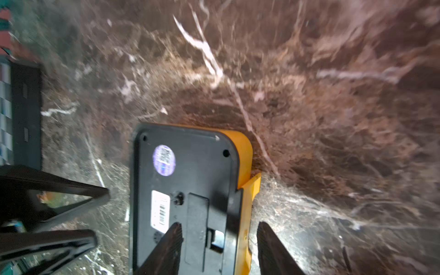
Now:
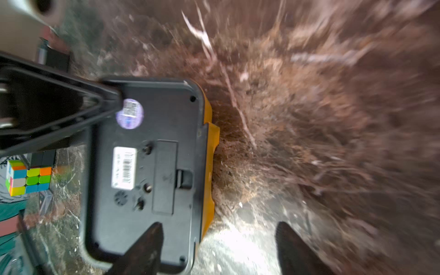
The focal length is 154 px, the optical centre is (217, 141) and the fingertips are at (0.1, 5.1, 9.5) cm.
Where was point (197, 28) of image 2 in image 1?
[195, 37]
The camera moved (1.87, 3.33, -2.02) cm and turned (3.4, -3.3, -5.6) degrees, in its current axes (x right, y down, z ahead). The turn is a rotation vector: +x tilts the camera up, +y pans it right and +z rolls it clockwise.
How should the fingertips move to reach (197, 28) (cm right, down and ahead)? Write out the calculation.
In image 1: (195, 37)
Lens distortion: small, but non-square pixels can throw off triangulation
Depth by eye ~ 17.1 cm
Right of the camera ~ -2.3 cm
Down from the camera ~ -11.7 cm
From the fingertips = (right, down, depth) - fingertips = (-2.3, -11.7, 17.1) - (0.1, 5.1, 9.5) = (-2.4, -16.8, 7.6) cm
Between the fingers? no
